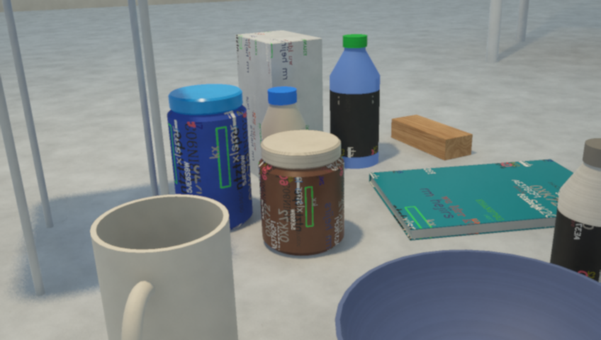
> If I'm looking through this camera, how far away is the spot at <422, 129>? Tell me briefly.
About 31.0 inches.
> Distance of the book @ <473, 197> from the lens? Tell me briefly.
It's about 23.9 inches away.
> How far does the camera sit from the block @ <431, 137>? Tell me briefly.
The depth is 30.2 inches.
> Depth estimate for the jar @ <302, 192>, please. Tell me briefly.
19.5 inches.
> Depth estimate for the spot at <58, 30>, please. Tell me briefly.
Around 92.4 inches.
> What distance is the bottle @ <356, 103> from the camera at? Tell me briefly.
Close to 27.7 inches.
> How far is the spot at <582, 193> from me, looking through this camera? Tell me briefly.
Roughly 15.8 inches from the viewpoint.
